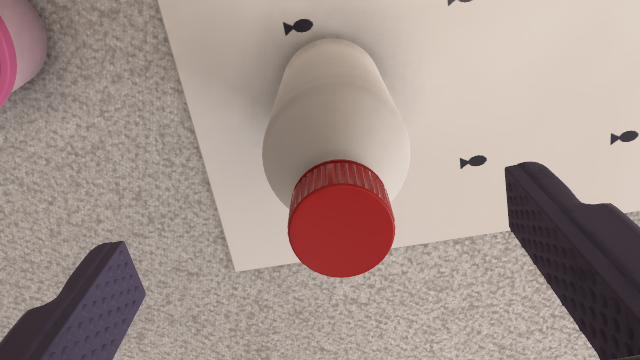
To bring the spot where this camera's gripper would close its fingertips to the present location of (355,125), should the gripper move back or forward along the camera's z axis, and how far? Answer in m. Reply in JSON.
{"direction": "forward", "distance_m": 0.068}

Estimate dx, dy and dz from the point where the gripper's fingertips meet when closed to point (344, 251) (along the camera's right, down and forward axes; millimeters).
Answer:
(10, 10, 33)

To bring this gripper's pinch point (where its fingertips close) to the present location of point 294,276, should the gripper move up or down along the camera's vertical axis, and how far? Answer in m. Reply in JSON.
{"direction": "down", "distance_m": 0.069}

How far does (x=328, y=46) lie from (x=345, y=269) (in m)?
0.186

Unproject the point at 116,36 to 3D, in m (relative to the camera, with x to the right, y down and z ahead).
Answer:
(-0.146, -0.103, 0.372)

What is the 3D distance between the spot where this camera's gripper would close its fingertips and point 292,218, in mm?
29

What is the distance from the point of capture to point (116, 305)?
0.463 feet

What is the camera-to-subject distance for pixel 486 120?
15.49 inches

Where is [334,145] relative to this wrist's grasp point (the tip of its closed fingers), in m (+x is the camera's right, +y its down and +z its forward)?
(0.007, -0.030, 0.060)

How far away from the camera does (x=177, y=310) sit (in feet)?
1.535

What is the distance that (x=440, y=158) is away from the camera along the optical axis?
0.406m

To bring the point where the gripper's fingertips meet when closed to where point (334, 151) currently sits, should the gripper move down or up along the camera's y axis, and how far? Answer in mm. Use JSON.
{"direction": "up", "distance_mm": 27}

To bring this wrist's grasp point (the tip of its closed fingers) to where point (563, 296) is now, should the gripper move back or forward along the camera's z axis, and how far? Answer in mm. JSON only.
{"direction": "back", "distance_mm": 38}

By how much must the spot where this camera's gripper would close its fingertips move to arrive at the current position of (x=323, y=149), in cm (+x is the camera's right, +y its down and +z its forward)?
(0.3, -2.8, 6.0)

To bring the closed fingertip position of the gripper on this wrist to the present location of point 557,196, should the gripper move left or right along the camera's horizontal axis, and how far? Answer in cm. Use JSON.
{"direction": "right", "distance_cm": 5.7}

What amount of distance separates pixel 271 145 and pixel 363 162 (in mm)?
49

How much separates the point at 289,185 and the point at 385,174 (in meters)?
0.042

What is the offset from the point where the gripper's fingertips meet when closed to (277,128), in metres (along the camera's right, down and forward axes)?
(-0.018, -0.039, 0.083)

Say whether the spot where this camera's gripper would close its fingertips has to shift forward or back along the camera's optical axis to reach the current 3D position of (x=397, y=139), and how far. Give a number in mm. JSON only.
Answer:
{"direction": "forward", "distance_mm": 81}

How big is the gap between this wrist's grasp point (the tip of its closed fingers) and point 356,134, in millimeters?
76
